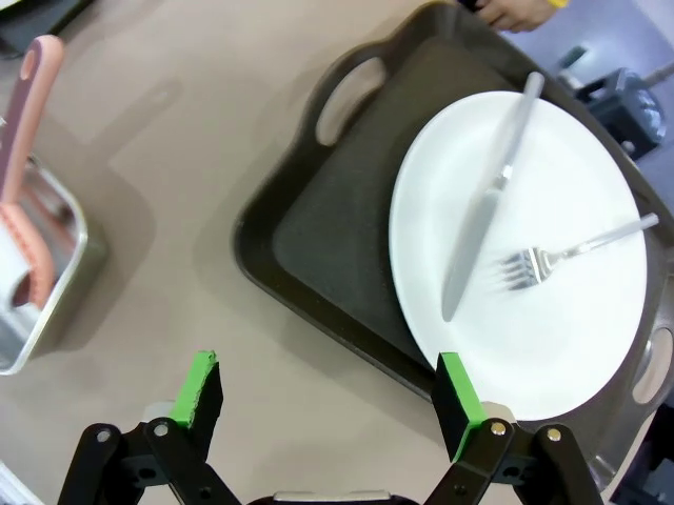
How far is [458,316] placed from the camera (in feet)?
0.844

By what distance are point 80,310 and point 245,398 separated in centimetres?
13.3

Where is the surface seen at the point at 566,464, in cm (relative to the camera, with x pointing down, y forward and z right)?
(5.3, 7.6, 5.9)

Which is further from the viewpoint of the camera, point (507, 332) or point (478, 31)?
point (478, 31)

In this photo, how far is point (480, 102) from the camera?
0.873 ft

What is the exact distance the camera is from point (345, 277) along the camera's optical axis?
0.255 m

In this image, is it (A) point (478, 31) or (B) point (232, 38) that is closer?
(B) point (232, 38)

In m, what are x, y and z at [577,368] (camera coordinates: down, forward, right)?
(0.090, 0.261, 0.196)

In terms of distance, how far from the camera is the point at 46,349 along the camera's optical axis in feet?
0.677

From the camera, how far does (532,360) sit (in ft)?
0.850

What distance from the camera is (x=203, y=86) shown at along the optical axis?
0.835 ft

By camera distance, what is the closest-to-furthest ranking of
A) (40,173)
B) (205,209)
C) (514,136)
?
(40,173) < (205,209) < (514,136)

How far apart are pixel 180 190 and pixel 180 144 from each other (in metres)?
0.035

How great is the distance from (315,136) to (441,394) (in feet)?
0.642

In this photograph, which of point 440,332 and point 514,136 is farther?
point 514,136

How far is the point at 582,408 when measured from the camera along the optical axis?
272 millimetres

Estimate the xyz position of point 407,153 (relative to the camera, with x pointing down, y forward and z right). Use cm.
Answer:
(-7.8, 27.2, 5.1)

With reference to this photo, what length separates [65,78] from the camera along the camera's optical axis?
0.777 feet

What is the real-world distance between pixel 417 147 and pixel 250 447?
9.25 inches

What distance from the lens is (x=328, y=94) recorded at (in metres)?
0.264

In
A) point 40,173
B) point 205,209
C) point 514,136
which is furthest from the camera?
point 514,136

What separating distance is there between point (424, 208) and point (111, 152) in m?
0.231

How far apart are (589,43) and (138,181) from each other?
76.12 inches
